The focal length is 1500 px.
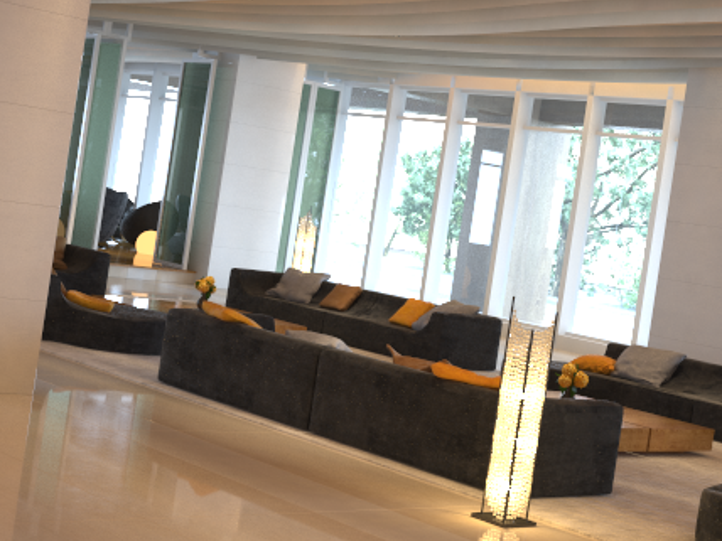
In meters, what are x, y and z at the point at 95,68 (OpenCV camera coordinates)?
(-3.72, -2.85, 21.13)

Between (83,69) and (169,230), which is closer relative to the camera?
(83,69)

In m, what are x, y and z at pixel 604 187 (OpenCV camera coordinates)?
(3.32, -1.13, 20.23)

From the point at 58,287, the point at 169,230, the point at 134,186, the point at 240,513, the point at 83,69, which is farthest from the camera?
the point at 134,186

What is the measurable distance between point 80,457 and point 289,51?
1330 centimetres

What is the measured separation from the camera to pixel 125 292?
19.4 meters

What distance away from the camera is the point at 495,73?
1961 cm

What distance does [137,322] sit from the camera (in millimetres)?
12815

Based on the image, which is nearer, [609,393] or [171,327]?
[171,327]

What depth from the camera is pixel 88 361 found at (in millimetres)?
11998

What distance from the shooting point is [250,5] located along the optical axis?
716 inches

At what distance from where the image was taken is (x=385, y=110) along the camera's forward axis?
23782mm

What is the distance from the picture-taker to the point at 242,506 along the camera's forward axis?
7.46m

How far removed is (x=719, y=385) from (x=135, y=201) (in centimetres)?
1718

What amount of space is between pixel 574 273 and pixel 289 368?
10837 mm

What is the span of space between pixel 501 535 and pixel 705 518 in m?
1.11

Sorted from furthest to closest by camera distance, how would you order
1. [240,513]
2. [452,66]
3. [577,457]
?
[452,66] > [577,457] > [240,513]

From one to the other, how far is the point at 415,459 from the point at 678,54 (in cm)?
725

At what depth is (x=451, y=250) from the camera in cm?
2239

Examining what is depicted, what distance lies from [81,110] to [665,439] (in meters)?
12.4

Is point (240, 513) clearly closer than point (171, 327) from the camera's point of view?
Yes

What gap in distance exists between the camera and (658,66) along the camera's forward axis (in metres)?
16.1

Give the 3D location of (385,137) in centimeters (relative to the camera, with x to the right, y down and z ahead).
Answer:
(39, -209, 2339)
